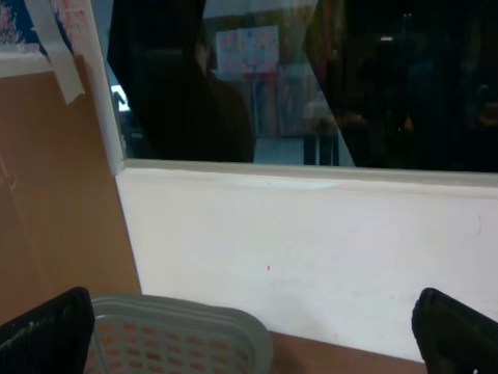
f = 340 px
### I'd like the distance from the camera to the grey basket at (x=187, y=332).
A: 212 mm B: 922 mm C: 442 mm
C

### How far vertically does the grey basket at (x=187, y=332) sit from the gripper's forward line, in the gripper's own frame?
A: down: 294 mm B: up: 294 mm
A

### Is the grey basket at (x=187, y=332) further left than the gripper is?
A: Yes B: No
A

